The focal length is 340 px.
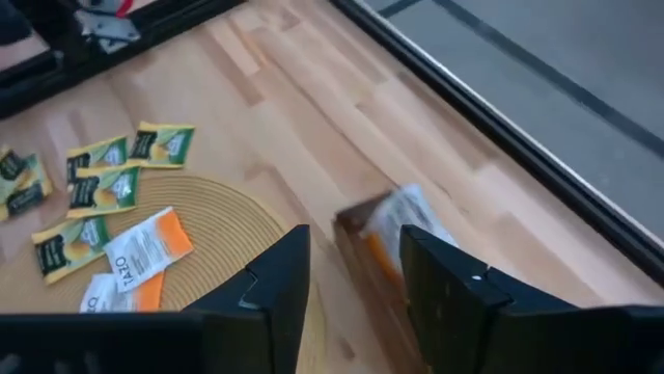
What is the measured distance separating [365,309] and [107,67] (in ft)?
1.643

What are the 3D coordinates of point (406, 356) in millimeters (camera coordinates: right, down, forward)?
(70, 157, 306)

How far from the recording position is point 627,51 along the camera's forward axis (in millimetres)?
1553

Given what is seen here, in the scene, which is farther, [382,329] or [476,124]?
[476,124]

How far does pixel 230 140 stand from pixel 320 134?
113mm

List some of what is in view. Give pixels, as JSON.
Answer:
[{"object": "white sachet", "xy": [399, 224]}]

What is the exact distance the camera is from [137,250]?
0.356m

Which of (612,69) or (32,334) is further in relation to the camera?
(612,69)

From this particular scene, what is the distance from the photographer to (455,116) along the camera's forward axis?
0.423 meters

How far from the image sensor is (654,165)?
50.59 inches

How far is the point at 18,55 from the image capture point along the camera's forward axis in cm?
51.3

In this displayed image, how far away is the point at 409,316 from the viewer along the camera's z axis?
31.5 cm

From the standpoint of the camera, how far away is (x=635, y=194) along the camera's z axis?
123.5 centimetres

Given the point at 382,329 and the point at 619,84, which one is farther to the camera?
the point at 619,84

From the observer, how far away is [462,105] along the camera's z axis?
419 millimetres

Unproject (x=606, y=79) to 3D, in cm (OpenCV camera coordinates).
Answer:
(123.3, -46.8, 148.8)

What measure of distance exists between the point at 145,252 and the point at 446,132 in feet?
1.208

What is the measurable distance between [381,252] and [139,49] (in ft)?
1.547
